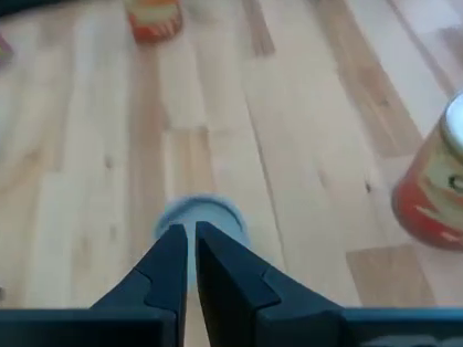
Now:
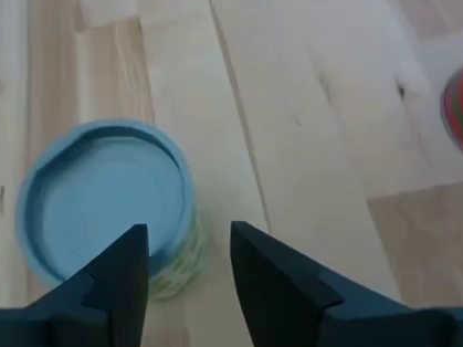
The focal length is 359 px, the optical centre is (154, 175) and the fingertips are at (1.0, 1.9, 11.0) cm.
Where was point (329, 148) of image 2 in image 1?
[323, 219]
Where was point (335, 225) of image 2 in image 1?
[325, 266]
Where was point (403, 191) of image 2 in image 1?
[367, 249]
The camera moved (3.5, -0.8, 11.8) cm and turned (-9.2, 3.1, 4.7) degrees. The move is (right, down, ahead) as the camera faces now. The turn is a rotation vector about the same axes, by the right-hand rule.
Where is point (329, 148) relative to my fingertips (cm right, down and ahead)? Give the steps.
In image 1: (323, 219)
Lens distortion: small
Corrected for the turn = (323, 219) rotated by (9.2, -3.1, -4.7) degrees = (300, 148)
Shift in x = 300 - 329 = -29 px
Pixels from centre = 300 - 154 = 146 px
Depth = (focal length * move right - pixels from centre * move ahead) / shift = (359 * 3.5 - 146 * 11.8) / (-29) = (1256.5 - 1722.8) / (-29) = -466.3 / (-29) = 16.1 cm
Right of the camera = (x - centre x) * depth / focal length = (329 - 154) * 16.1 / 359 = 7.8 cm
Down from the camera = (y - centre y) * depth / focal length = (148 - 175) * 16.1 / 359 = -1.2 cm
Offset = (right, down, depth) - fingertips = (7.8, -1.2, 16.1) - (1.0, 1.9, 11.0) = (6.8, -3.1, 5.1) cm
Between the fingers? no
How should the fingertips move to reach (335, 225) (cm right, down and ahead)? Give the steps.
In image 1: (325, 266)
Lens distortion: small
Corrected for the turn = (325, 266) rotated by (9.2, -3.1, -4.7) degrees = (302, 192)
Shift in x = 302 - 335 = -33 px
Pixels from centre = 302 - 154 = 148 px
Depth = (focal length * move right - pixels from centre * move ahead) / shift = (359 * 3.5 - 148 * 11.8) / (-33) = (1256.5 - 1746.4) / (-33) = -489.9 / (-33) = 14.8 cm
Right of the camera = (x - centre x) * depth / focal length = (335 - 154) * 14.8 / 359 = 7.5 cm
Down from the camera = (y - centre y) * depth / focal length = (225 - 175) * 14.8 / 359 = 2.1 cm
Offset = (right, down, depth) - fingertips = (7.5, 2.1, 14.8) - (1.0, 1.9, 11.0) = (6.5, 0.2, 3.8) cm
Between the fingers? no
